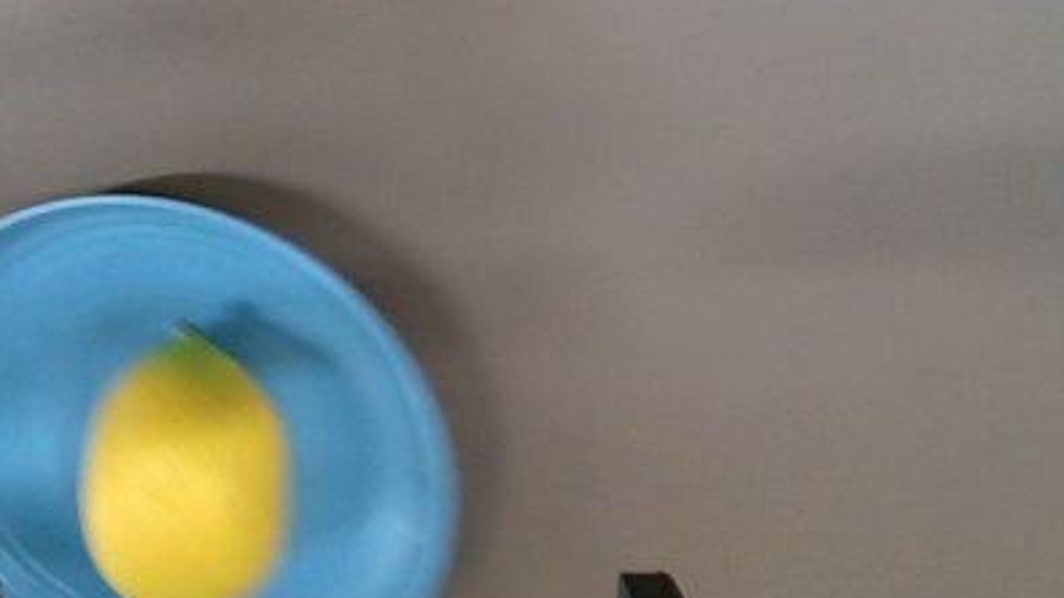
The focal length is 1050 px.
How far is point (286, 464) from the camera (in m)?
0.354
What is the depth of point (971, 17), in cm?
29.0
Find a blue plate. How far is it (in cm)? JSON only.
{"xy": [14, 329], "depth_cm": 36.0}
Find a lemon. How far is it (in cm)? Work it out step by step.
Location: (181, 478)
Edges: (82, 472), (286, 472)
Span in pixels = 286 - 82 = 204 px
Real span ~ 6.3 cm
Distance from the camera = focal length * real span / span in pixels = 1050 * 6.3 / 204 = 32.4 cm
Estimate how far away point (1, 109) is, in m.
0.345
